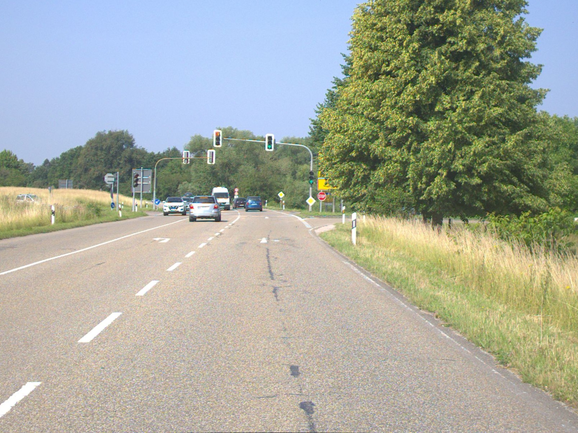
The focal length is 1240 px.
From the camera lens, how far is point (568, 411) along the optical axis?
9015 mm

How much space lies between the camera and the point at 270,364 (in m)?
11.2

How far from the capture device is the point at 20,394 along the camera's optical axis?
9.21 meters

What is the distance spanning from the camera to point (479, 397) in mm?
9520

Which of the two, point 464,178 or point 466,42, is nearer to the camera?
point 466,42

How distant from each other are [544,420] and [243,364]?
3.27 m

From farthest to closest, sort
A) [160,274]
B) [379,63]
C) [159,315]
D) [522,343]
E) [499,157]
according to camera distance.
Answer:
1. [379,63]
2. [499,157]
3. [160,274]
4. [159,315]
5. [522,343]

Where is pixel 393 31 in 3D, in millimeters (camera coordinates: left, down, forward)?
(-4407, -7789, 52503)

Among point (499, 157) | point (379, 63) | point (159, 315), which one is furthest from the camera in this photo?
point (379, 63)

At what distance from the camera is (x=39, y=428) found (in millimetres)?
7979

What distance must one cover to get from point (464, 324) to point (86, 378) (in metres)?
5.71

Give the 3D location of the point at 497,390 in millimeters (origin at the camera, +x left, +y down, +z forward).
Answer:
(-1662, 1379, 9877)

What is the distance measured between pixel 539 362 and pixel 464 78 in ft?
135

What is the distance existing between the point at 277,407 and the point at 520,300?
11.9m

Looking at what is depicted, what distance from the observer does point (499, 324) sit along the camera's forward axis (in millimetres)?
14162

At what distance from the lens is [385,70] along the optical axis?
5189cm

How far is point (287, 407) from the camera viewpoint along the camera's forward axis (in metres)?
8.82

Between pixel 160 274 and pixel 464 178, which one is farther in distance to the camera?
pixel 464 178

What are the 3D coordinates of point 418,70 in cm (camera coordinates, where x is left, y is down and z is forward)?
(-531, -593, 5086)

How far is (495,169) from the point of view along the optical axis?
162ft

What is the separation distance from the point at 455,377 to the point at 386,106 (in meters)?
41.4

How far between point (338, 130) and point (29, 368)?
47489 mm

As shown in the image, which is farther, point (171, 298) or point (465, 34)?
point (465, 34)
